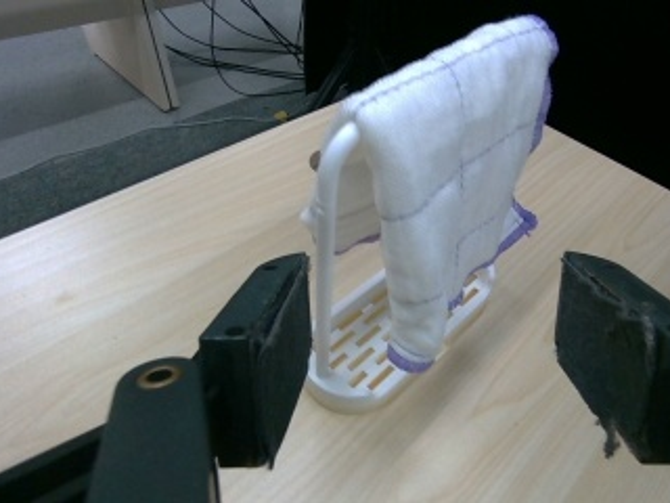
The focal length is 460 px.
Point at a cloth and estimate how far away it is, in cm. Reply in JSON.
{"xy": [447, 118], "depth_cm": 17.5}
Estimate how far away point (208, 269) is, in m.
0.345
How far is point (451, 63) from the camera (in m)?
0.177
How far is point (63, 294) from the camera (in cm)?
31.5
